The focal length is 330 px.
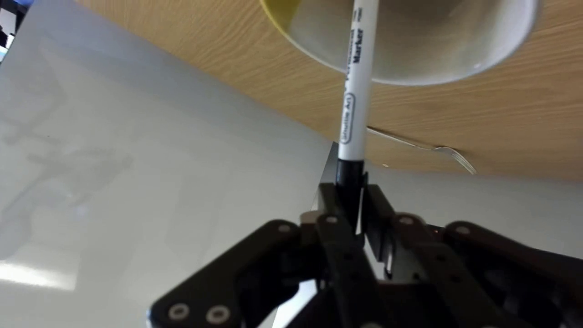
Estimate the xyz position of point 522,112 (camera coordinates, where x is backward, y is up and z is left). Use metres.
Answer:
(-0.363, 0.058, -0.250)

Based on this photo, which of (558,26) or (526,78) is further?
(526,78)

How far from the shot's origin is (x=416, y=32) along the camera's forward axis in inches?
6.75

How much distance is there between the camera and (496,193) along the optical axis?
0.608m

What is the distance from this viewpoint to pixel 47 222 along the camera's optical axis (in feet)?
1.984

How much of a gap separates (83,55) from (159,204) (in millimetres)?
316

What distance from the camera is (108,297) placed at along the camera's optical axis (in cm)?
66.4

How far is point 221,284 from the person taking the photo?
91 mm

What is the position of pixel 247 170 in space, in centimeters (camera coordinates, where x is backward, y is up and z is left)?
(-80.5, -1.1, 10.8)

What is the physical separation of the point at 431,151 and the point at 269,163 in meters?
0.395

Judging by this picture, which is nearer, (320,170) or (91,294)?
(91,294)

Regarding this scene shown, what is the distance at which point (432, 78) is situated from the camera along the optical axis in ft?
0.525

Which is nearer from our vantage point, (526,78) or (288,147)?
(526,78)

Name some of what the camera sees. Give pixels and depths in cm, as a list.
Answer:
- black cap [350,172]: 15.4 cm

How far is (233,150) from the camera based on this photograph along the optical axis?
78.2cm

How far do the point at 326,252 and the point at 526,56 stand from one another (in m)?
0.281

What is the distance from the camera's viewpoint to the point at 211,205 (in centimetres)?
76.2

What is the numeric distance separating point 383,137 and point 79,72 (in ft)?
1.854
